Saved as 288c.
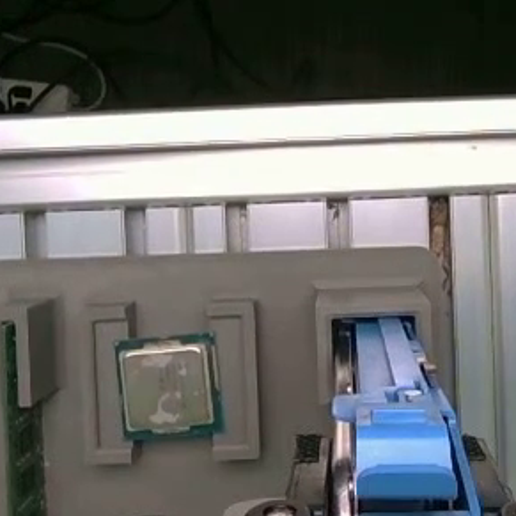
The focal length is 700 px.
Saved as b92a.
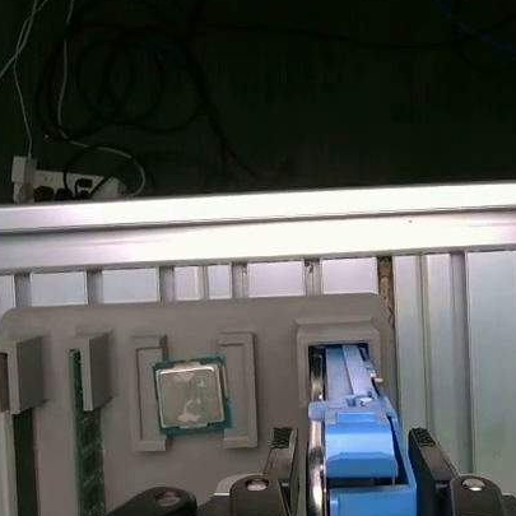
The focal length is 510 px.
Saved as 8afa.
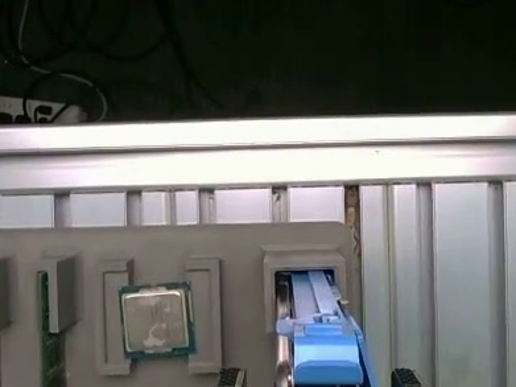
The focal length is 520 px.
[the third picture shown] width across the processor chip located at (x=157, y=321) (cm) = 4
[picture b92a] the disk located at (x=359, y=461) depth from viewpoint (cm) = 12
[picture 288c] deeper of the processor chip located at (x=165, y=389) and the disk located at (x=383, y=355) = processor chip
